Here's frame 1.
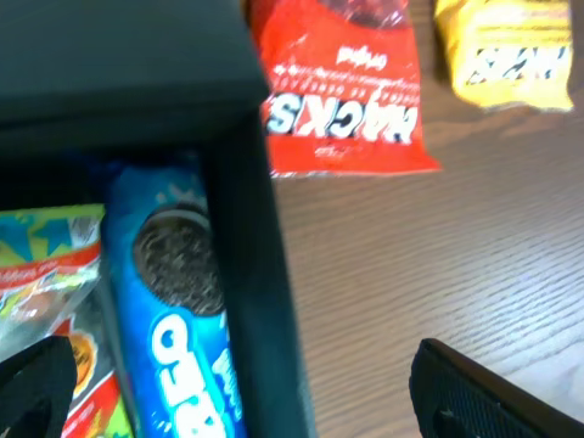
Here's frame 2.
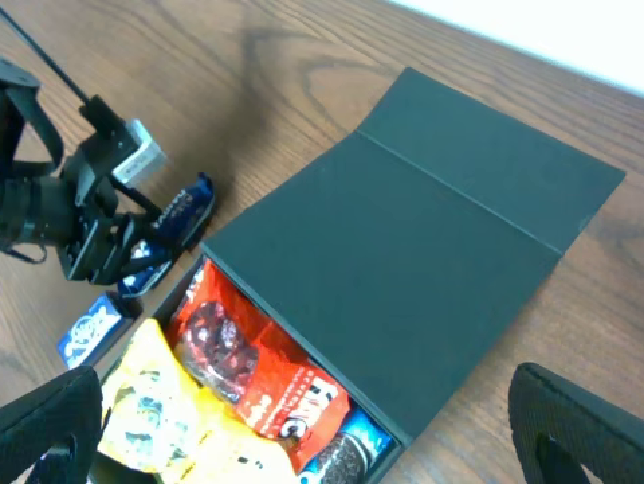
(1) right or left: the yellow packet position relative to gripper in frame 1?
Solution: right
